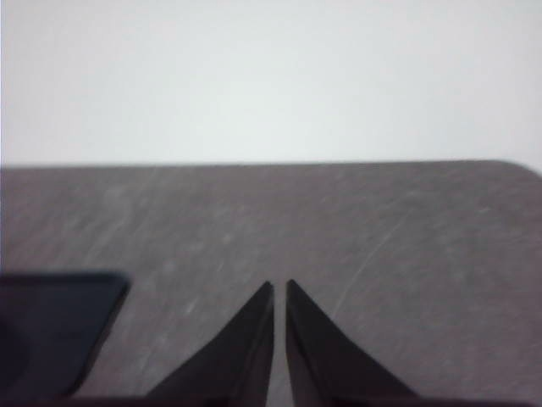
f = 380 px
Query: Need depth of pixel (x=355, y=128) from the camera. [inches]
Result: 28.9 in.
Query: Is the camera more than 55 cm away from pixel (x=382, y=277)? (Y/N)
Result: N.
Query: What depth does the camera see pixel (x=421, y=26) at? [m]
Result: 0.664 m.
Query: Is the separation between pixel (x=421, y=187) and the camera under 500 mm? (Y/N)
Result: N.
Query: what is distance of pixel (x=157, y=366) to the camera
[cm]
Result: 32.0 cm.
